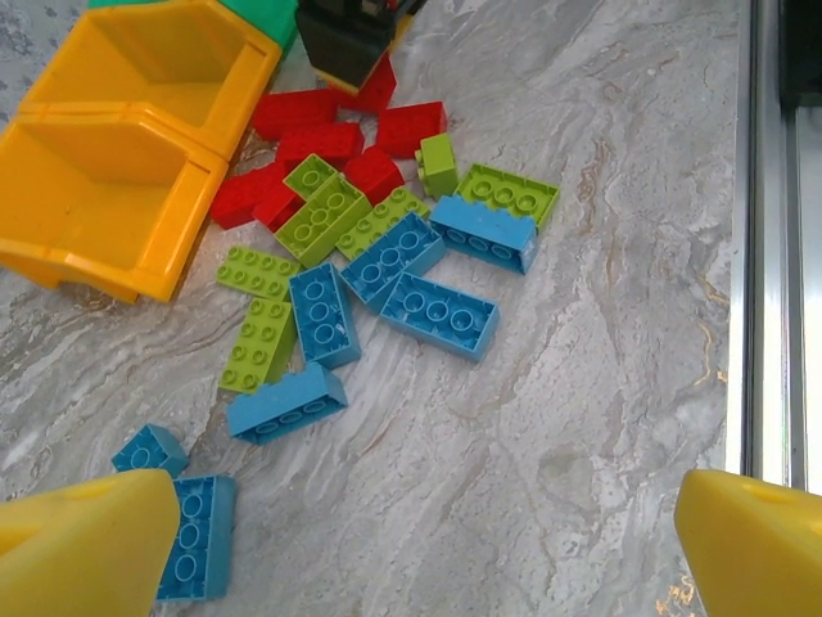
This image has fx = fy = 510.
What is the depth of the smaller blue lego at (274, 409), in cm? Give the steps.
True span ≈ 6.8 cm
Endpoints: (230, 430), (338, 380)
Span in the image = √((338 - 230)² + (430 - 380)²) = 119 px
Distance = focal length × true span / span in the image = 510 × 6.8 / 119 = 29.1 cm
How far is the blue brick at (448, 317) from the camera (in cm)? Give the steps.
True span ≈ 6.7 cm
Endpoints: (390, 295), (492, 335)
Span in the image = √((492 - 390)² + (335 - 295)²) = 110 px
Distance = focal length × true span / span in the image = 510 × 6.7 / 110 = 31.1 cm
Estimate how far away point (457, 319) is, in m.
0.297
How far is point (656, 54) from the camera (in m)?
0.359
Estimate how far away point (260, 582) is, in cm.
28.1
